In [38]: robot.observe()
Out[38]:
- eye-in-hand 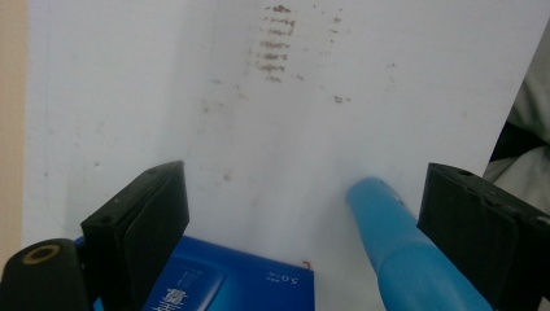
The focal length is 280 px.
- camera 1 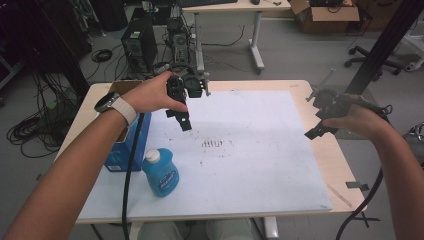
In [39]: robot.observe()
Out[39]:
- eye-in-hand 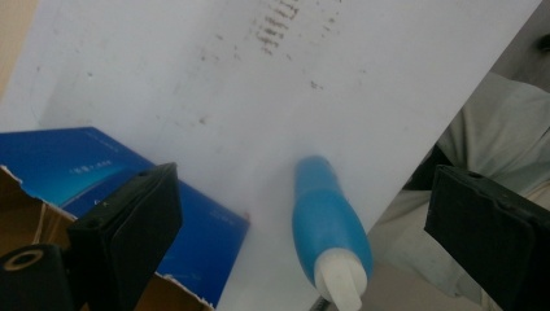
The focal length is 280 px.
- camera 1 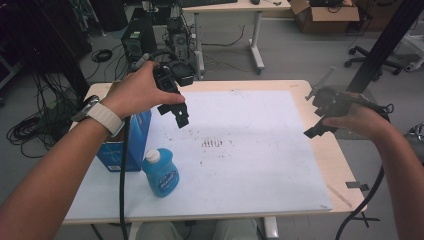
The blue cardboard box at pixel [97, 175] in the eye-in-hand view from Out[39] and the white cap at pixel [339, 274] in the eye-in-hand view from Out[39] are 0.246 meters apart.
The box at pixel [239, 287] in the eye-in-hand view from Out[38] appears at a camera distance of 0.270 meters.
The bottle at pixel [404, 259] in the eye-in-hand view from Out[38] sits 0.160 meters from the camera.
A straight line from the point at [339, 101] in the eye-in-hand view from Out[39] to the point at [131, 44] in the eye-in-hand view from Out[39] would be 0.264 meters long.
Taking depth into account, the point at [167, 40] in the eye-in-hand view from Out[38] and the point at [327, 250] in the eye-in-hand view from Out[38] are 0.284 meters apart.
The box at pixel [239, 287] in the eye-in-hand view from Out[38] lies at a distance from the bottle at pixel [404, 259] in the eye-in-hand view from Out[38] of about 0.168 meters.
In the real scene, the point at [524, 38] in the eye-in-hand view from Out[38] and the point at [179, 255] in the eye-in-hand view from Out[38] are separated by 0.392 meters, point to point.
